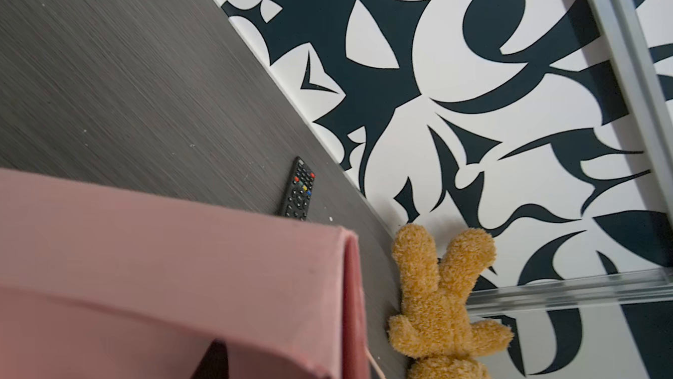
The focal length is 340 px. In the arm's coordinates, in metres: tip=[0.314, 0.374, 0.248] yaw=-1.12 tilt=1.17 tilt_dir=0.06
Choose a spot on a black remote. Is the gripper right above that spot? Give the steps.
Black remote: pixel (296, 199)
Where the gripper would land: (60, 373)
Error right in the picture: about 0.232 m
Error up in the picture: about 0.199 m
Picture right, in the arm's axes = (cos(yaw), sin(yaw)) = (cos(-1.12), sin(-1.12)) = (0.436, -0.900)
Picture up, in the arm's axes = (-sin(yaw), cos(yaw)) = (0.900, 0.436)
Move = error right * picture right + error up * picture up = 0.232 * (0.436, -0.900) + 0.199 * (0.900, 0.436) = (0.280, -0.122) m
Target = tip + move = (0.314, 0.374) + (0.280, -0.122) = (0.594, 0.252) m
Distance to move = sqrt(0.280^2 + (-0.122)^2) = 0.305 m
Lined up (within 0.02 m)? 0.305 >= 0.02, so no
